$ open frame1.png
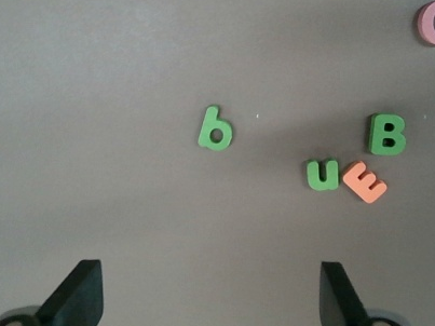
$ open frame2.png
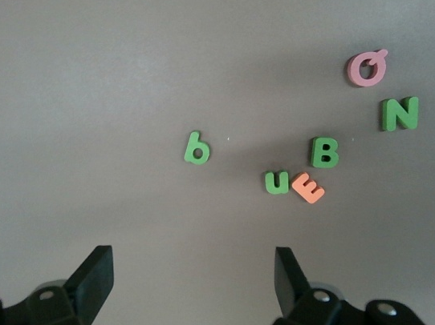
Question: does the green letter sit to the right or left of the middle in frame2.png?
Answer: right

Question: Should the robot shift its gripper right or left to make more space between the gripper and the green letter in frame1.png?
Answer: left

